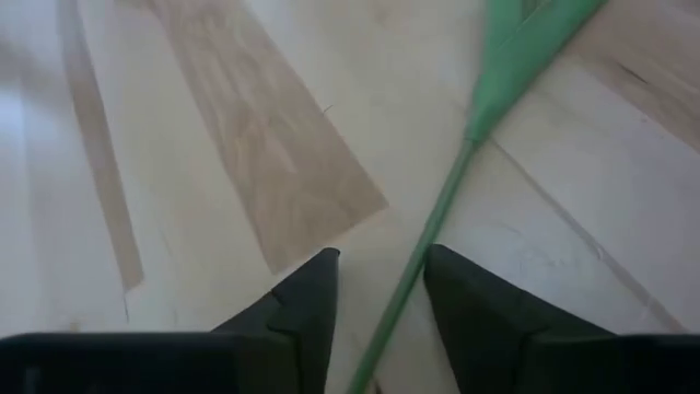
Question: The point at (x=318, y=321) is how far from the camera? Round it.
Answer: Around 7 centimeters.

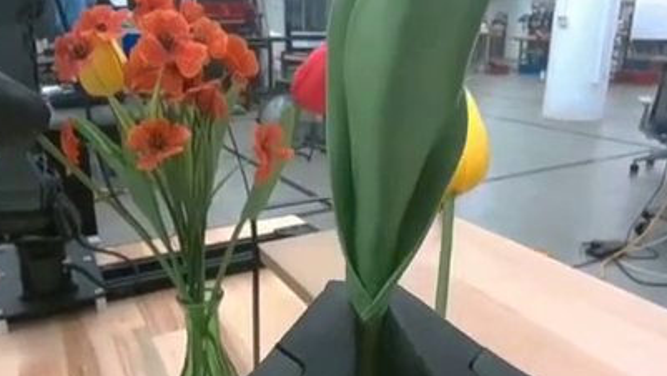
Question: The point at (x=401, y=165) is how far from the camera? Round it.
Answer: Around 9 centimeters.

